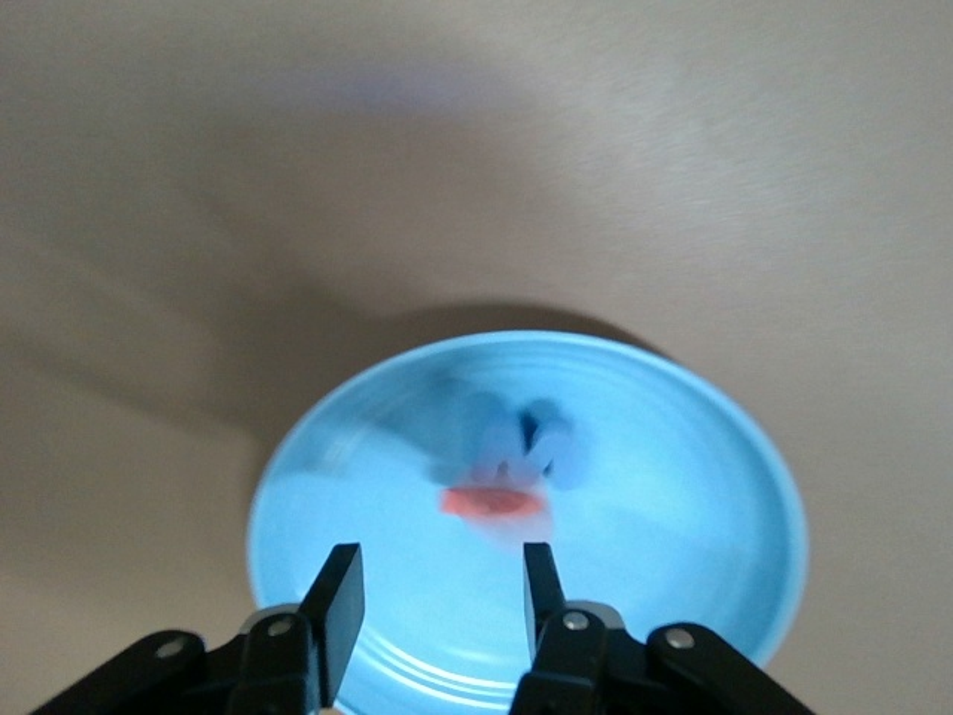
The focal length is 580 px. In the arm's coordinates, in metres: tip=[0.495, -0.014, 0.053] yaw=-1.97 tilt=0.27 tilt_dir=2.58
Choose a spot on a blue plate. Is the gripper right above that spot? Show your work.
Blue plate: at (474, 446)
Going straight down, the gripper lands at: (454, 472)
Error right in the picture ≈ 0.008 m
Error up in the picture ≈ 0.013 m
Picture right, in the arm's axes = (cos(yaw), sin(yaw)) = (cos(-1.97), sin(-1.97)) = (-0.389, -0.921)
Picture up, in the arm's axes = (-sin(yaw), cos(yaw)) = (0.921, -0.389)
Move = error right × picture right + error up × picture up = 0.008 × (-0.389, -0.921) + 0.013 × (0.921, -0.389) = (0.009, -0.012) m
New position = tip + move = (0.495, -0.014) + (0.009, -0.012) = (0.504, -0.026) m
Length of the move = √(0.009² + (-0.012)²) = 0.015 m
Lined up (within 0.02 m)? 0.015 < 0.02, so yes
